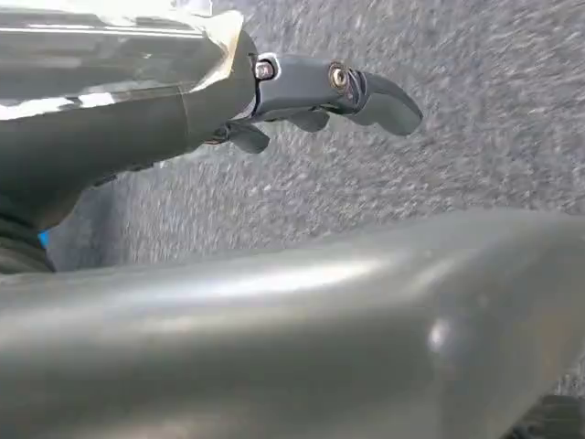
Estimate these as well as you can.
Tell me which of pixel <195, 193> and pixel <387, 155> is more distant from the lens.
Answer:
pixel <195, 193>
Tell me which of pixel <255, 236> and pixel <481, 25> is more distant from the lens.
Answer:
pixel <255, 236>
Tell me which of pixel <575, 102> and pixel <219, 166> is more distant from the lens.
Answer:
pixel <219, 166>
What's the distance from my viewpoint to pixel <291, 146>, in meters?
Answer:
approximately 0.611 meters
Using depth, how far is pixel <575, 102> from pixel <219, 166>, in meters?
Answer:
approximately 0.511 meters
